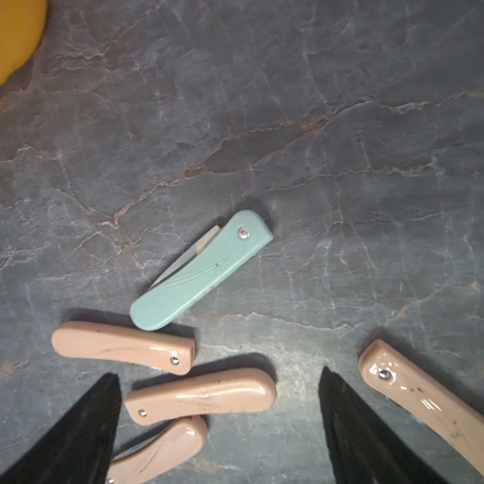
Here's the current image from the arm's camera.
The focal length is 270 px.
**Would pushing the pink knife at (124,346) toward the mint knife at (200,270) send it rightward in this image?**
Yes

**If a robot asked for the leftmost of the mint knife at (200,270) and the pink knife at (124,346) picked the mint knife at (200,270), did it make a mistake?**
Yes

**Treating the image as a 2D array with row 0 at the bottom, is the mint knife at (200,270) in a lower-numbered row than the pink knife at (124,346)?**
No

